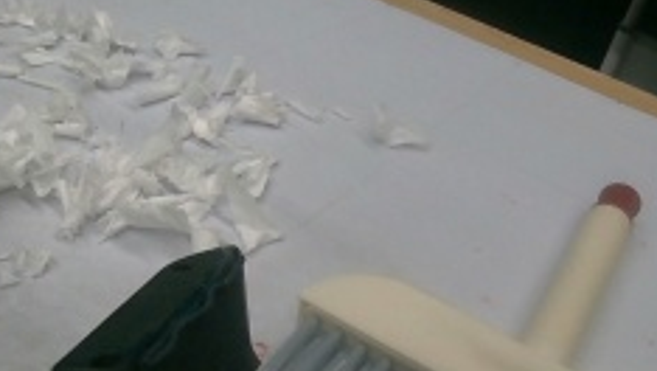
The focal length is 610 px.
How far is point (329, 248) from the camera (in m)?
0.260
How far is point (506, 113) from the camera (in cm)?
39.6
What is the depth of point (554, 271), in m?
0.284
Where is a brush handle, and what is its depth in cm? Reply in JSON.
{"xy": [565, 307], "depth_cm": 25.1}
